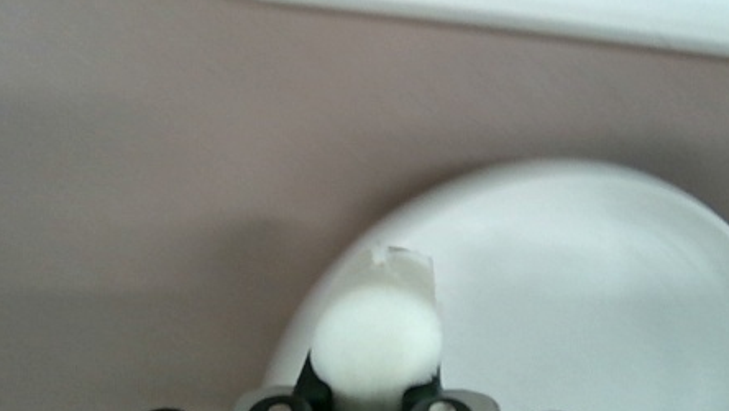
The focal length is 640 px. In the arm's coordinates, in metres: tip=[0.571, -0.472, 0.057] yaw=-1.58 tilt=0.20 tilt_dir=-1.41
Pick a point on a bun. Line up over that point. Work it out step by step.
Bun: at (376, 339)
Where the gripper would land: (375, 389)
Error right in the picture ≈ -0.004 m
Error up in the picture ≈ 0.027 m
Picture right, in the arm's axes = (cos(yaw), sin(yaw)) = (cos(-1.58), sin(-1.58)) = (-0.009, -1.000)
Picture up, in the arm's axes = (-sin(yaw), cos(yaw)) = (1.000, -0.009)
Move = error right × picture right + error up × picture up = -0.004 × (-0.009, -1.000) + 0.027 × (1.000, -0.009) = (0.027, 0.004) m
New position = tip + move = (0.571, -0.472) + (0.027, 0.004) = (0.598, -0.468) m
Distance to move = √(0.027² + 0.004²) = 0.027 m
Lined up before the move (within 0.02 m)? 0.027 ≥ 0.02, so no
